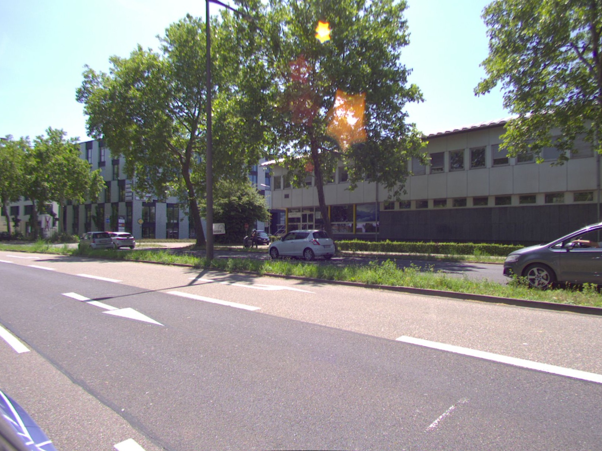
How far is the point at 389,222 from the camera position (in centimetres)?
3153

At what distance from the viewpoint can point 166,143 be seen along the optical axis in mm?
29773

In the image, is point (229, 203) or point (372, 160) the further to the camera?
point (229, 203)

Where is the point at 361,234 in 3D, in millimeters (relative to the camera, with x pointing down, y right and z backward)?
(793, 5483, -33719)

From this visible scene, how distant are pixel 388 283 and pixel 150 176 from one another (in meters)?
30.8

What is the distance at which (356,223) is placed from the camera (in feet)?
112

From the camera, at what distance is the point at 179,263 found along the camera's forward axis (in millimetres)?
16239

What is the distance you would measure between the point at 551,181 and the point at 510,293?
19.5 metres

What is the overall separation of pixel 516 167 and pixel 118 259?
24781mm

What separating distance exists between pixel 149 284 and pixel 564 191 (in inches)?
939

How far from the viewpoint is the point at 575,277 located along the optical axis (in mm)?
8605

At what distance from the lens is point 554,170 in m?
22.9

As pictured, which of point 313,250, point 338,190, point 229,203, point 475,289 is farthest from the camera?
point 229,203

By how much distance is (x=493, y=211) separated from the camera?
25.8 meters

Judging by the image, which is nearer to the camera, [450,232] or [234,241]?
[450,232]

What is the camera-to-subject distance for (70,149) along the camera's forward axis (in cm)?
5321

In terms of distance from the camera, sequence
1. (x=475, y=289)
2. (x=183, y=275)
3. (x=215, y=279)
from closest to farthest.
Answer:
(x=475, y=289), (x=215, y=279), (x=183, y=275)

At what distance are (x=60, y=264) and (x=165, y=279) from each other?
9551 mm

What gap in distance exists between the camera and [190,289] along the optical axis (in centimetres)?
984

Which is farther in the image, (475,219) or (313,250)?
(475,219)

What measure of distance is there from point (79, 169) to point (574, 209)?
55.8m

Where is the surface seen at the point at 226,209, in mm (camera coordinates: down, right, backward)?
(-1811, -8710, -44317)

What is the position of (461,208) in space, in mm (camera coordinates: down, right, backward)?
(-1261, 11847, -27401)
